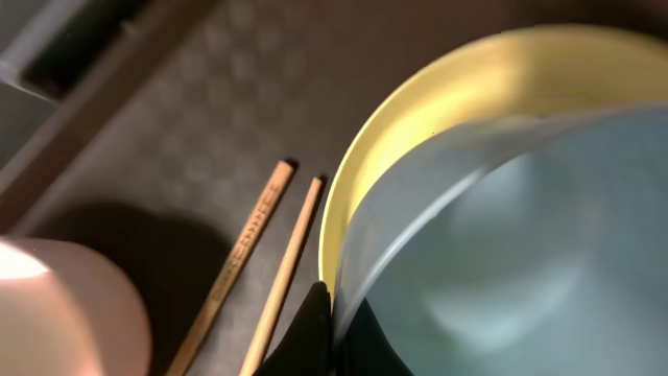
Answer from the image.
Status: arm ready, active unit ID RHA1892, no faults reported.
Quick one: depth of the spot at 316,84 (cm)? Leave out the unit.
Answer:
16.2
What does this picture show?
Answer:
A close-up view of a blue-grey dish overlapping a yellow one, with two thin wooden sticks and a pale pink object beside them on a dark surface.
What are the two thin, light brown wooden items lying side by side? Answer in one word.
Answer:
Chopsticks
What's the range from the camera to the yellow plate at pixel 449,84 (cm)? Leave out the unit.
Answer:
14.3
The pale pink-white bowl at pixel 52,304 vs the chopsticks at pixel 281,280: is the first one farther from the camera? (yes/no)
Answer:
No.
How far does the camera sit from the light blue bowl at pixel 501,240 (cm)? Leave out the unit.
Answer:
14.5
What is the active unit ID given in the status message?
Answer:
The active unit ID is RHA1892.
